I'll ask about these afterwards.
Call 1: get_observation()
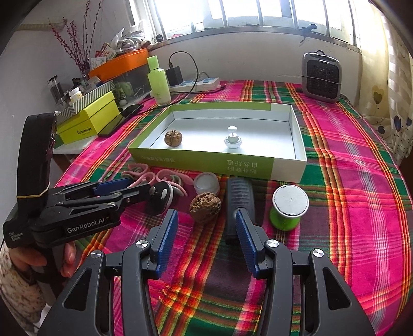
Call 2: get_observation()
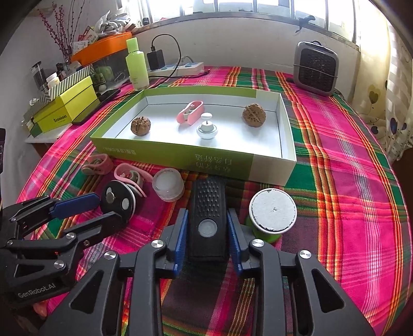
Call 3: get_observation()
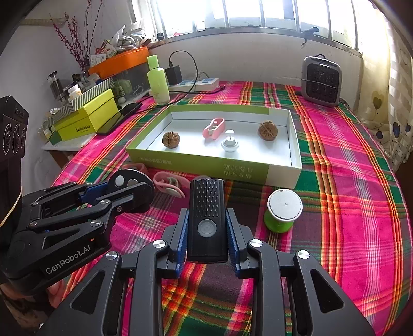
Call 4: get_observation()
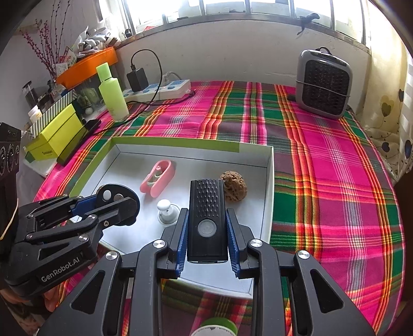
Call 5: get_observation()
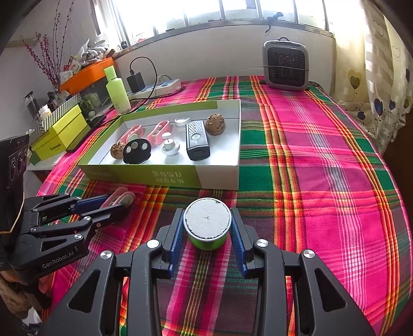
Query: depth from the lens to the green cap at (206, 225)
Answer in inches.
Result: 4.1
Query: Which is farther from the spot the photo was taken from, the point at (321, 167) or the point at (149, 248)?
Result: point at (321, 167)
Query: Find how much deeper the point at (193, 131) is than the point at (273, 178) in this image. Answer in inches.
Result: 1.8
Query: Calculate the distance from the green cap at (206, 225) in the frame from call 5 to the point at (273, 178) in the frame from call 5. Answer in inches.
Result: 3.7
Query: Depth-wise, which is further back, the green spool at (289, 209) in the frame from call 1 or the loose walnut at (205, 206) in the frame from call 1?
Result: loose walnut
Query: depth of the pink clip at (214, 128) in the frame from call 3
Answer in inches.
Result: 10.2
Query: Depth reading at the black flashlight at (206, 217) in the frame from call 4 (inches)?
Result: 4.3
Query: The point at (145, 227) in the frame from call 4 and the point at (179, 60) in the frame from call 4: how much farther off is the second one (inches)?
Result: 11.3
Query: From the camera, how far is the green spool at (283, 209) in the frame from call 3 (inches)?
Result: 4.9
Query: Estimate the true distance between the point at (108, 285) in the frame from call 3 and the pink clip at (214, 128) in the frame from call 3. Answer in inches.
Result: 10.0
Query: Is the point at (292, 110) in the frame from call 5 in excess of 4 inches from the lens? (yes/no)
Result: yes
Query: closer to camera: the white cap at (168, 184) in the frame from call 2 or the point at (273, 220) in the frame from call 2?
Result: point at (273, 220) in the frame from call 2
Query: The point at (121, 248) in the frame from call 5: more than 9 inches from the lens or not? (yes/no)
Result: no
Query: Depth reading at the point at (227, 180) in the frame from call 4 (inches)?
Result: 5.9
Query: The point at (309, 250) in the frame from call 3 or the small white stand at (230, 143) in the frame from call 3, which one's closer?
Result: point at (309, 250) in the frame from call 3
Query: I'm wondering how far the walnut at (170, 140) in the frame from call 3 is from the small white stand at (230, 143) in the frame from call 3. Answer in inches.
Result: 3.7
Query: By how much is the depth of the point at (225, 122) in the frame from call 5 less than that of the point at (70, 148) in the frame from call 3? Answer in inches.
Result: 6.3
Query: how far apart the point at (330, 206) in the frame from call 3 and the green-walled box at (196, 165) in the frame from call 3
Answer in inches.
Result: 6.9
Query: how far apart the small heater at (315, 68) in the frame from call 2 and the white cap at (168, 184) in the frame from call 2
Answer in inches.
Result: 16.0
